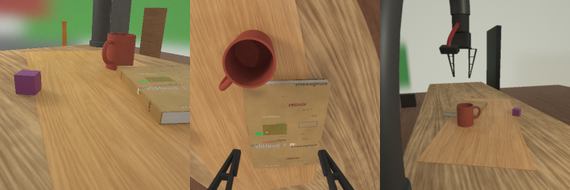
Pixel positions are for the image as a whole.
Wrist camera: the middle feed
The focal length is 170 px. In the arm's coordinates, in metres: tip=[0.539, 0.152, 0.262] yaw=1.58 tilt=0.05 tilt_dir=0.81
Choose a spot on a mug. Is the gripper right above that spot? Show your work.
Mug: at (248, 61)
Where the gripper would land: (271, 71)
Offset right in the picture ≈ -0.039 m
Offset up in the picture ≈ 0.019 m
Picture right, in the arm's axes = (cos(yaw), sin(yaw)) = (cos(1.58), sin(1.58)) = (-0.009, 1.000)
Picture up, in the arm's axes = (-sin(yaw), cos(yaw)) = (-1.000, -0.009)
Move = offset right * picture right + offset up * picture up = -0.039 * (-0.009, 1.000) + 0.019 * (-1.000, -0.009) = (-0.019, -0.039) m
Goal = tip + move = (0.539, 0.152) + (-0.019, -0.039) = (0.520, 0.113) m
Length of the move = sqrt((-0.019)^2 + (-0.039)^2) = 0.043 m
Lined up (within 0.02 m)? 0.043 >= 0.02, so no
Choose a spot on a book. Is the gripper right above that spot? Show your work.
Book: at (286, 121)
Where the gripper would land: (271, 71)
Offset right in the picture ≈ 0.032 m
Offset up in the picture ≈ -0.096 m
Picture right, in the arm's axes = (cos(yaw), sin(yaw)) = (cos(1.58), sin(1.58)) = (-0.009, 1.000)
Picture up, in the arm's axes = (-sin(yaw), cos(yaw)) = (-1.000, -0.009)
Move = offset right * picture right + offset up * picture up = 0.032 * (-0.009, 1.000) + (-0.096) * (-1.000, -0.009) = (0.096, 0.033) m
Goal = tip + move = (0.539, 0.152) + (0.096, 0.033) = (0.635, 0.185) m
Length of the move = sqrt(0.096^2 + 0.033^2) = 0.102 m
Lined up (within 0.02 m)? 0.102 >= 0.02, so no
